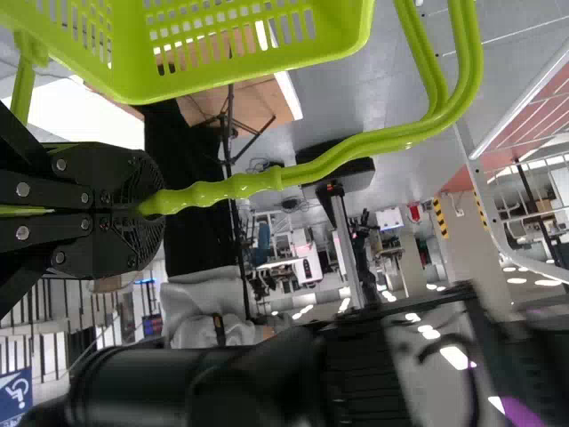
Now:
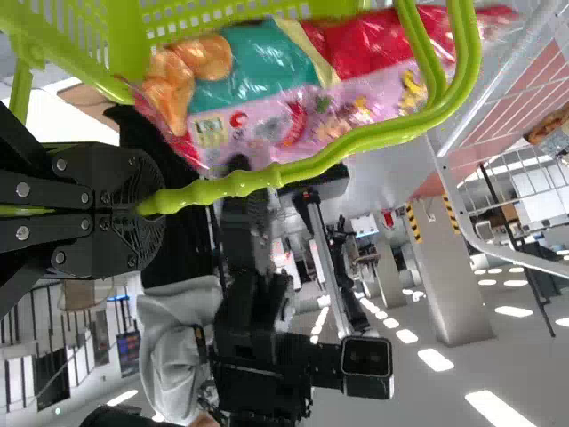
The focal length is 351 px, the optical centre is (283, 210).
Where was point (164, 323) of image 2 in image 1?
[185, 310]
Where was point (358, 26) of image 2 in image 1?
moved
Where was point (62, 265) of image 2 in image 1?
on the gripper
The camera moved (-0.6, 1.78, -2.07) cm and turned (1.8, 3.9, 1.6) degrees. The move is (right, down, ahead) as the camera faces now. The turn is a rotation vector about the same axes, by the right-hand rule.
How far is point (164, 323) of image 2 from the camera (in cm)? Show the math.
Match in image 1: (185, 310)
Lens distortion: small
With the camera's turn undone = (185, 310) rotated by (-1.8, -3.9, -1.6) degrees = (161, 327)
Parallax in y = 327 - 323 = 4 px, too small to triangulate
Estimated depth ≈ 125.7 cm
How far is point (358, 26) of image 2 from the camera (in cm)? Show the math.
Match in image 1: it moved, so can't triangulate
Estimated depth ≈ 24.7 cm
